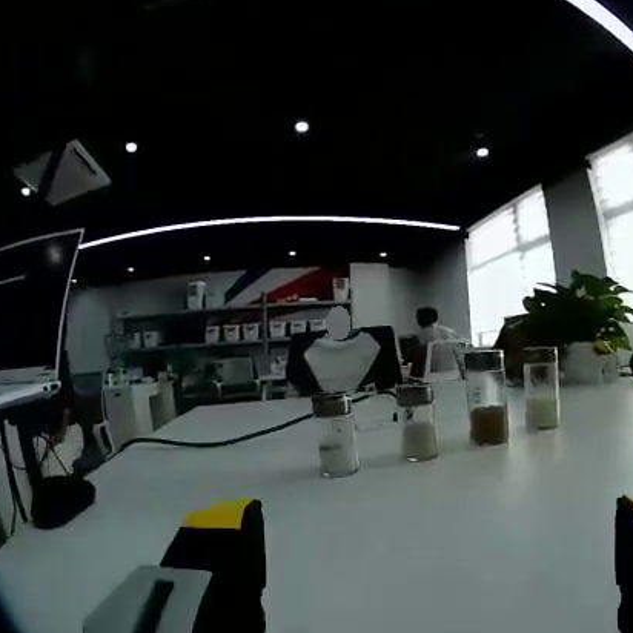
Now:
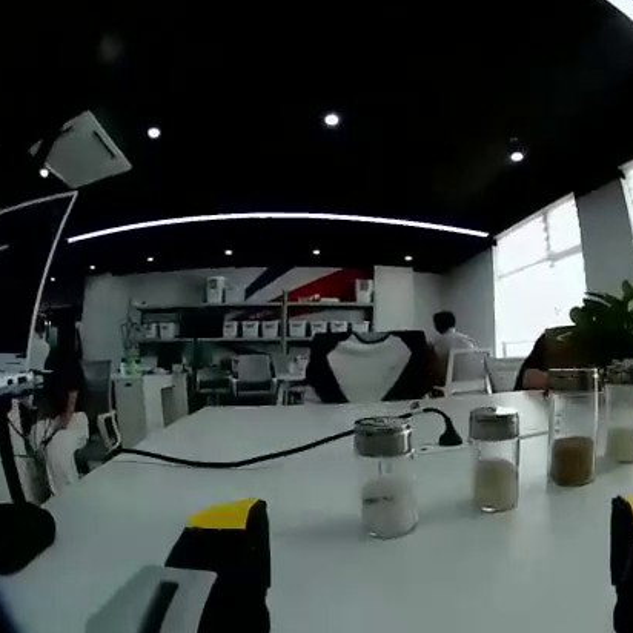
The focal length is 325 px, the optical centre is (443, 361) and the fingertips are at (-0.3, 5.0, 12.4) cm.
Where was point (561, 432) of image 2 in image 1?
[480, 402]
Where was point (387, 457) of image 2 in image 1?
[335, 416]
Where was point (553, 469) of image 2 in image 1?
[475, 432]
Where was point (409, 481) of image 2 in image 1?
[351, 434]
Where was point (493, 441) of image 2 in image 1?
[414, 407]
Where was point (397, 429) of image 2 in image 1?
[340, 397]
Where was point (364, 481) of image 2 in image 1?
[321, 437]
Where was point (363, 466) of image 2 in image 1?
[321, 427]
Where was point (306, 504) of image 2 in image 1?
[283, 462]
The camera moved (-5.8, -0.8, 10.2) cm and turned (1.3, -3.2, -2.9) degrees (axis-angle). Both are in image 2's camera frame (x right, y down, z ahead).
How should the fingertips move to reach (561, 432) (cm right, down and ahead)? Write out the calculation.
Same point in image 1: (480, 402)
Lens distortion: too large to triangulate
Estimated depth ≈ 30.9 cm
Right of the camera ≈ 12.1 cm
Down from the camera ≈ 7.2 cm
Offset = (right, down, depth) - fingertips = (12.1, 7.2, 30.9) - (-0.3, 5.0, 12.4) = (12.4, 2.2, 18.5) cm
Between the fingers? no
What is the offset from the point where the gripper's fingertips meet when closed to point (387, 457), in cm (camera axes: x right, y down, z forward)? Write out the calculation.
Same point in image 1: (335, 416)
Lens distortion: small
Corrected for the turn = (335, 416) rotated by (-1.3, 3.2, 2.9) degrees = (352, 418)
Shift in y = 418 - 457 = -39 px
Pixels from centre = 418 - 361 = 57 px
Depth = (focal length × move down - pixels from centre × move ahead) / shift = (325 × (-0.8) - 57 × 10.2) / (-39) = (-260 - 581.4) / (-39) = -841.4 / (-39) = 21.6 cm
Right of the camera ≈ -3.8 cm
Down from the camera ≈ 6.6 cm
Offset = (right, down, depth) - fingertips = (-3.8, 6.6, 21.6) - (-0.3, 5.0, 12.4) = (-3.5, 1.6, 9.2) cm
Between the fingers? no
